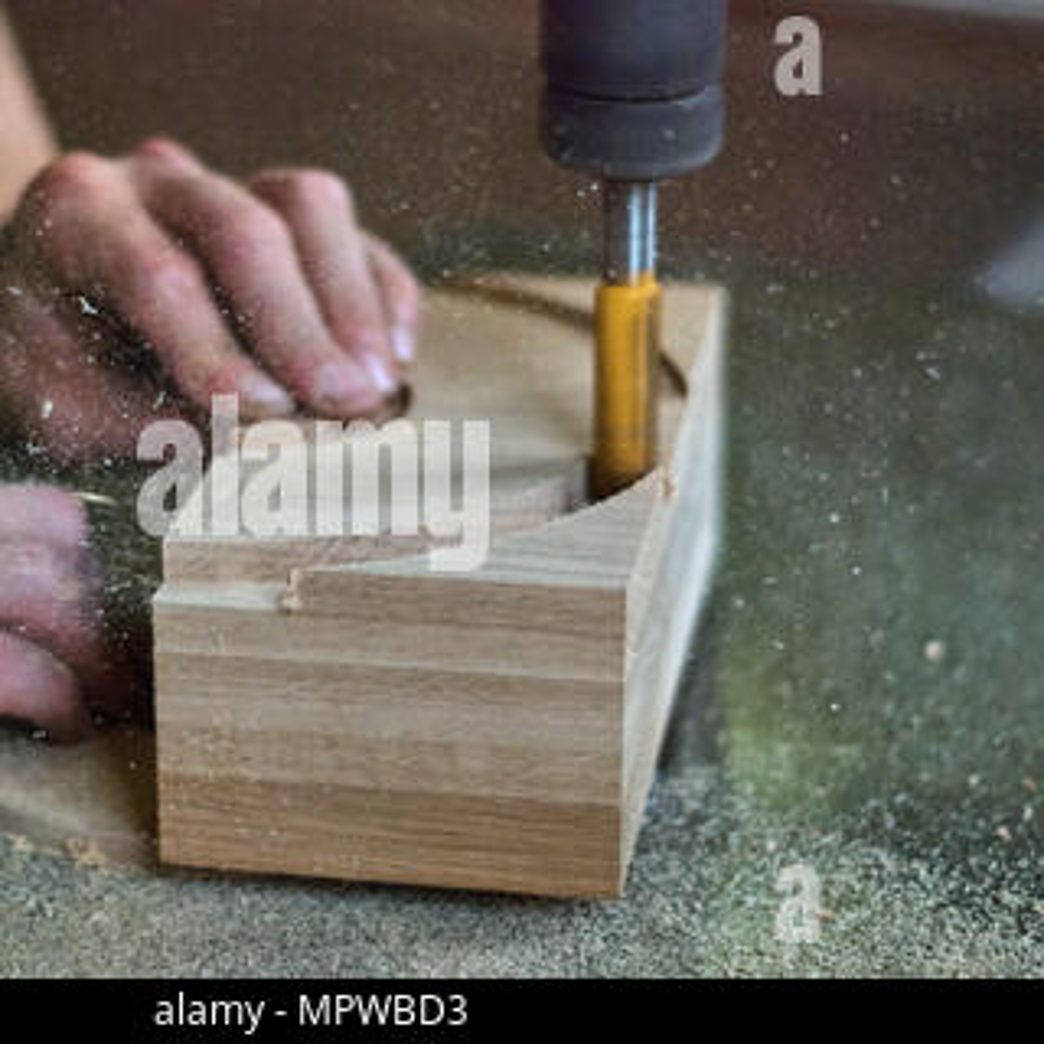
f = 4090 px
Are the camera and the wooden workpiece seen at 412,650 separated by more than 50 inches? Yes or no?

No.

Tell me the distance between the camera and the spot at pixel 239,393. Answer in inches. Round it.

38 inches.

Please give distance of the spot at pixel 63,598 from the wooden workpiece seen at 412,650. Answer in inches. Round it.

4 inches.

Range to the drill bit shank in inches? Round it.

37 inches.

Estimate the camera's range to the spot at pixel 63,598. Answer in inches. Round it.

38 inches.

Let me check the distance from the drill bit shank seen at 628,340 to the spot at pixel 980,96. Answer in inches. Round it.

5 inches.

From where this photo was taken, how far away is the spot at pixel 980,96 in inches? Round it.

40 inches.

